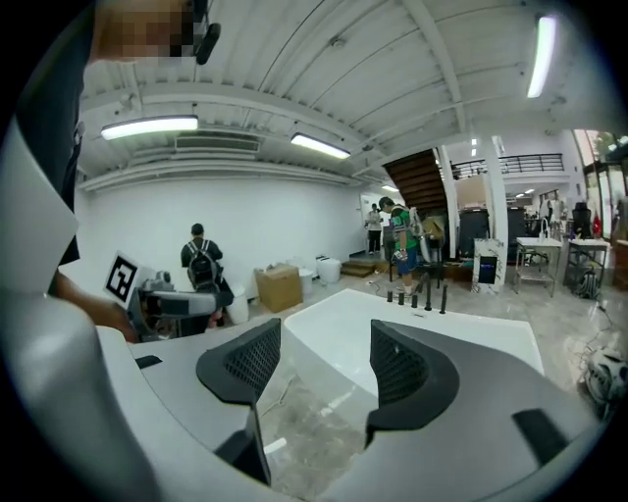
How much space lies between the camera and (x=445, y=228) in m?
2.82

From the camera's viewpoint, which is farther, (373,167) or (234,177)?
(373,167)

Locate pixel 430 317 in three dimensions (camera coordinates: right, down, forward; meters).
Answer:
(0.717, 0.452, 0.790)

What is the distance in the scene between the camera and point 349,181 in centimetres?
398.8

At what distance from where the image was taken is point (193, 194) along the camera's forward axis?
6.911 feet

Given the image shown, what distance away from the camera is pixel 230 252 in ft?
8.34

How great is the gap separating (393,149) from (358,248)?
316.1 centimetres

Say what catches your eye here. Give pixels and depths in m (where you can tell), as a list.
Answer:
- tub (459, 327)
- fittings (415, 298): 0.918 m

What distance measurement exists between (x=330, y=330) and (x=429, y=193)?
15.132ft

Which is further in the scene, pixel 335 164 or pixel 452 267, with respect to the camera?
pixel 335 164

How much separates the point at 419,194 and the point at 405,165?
1124mm

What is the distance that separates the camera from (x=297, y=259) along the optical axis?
3.20 metres

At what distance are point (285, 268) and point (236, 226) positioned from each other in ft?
4.10

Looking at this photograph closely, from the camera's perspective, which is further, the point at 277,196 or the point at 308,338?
the point at 277,196

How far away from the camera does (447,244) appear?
8.693 ft

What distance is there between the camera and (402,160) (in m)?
3.10

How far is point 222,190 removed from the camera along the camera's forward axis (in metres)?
2.42

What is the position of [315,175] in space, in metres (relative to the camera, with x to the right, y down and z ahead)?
(-0.124, -1.710, 3.241)
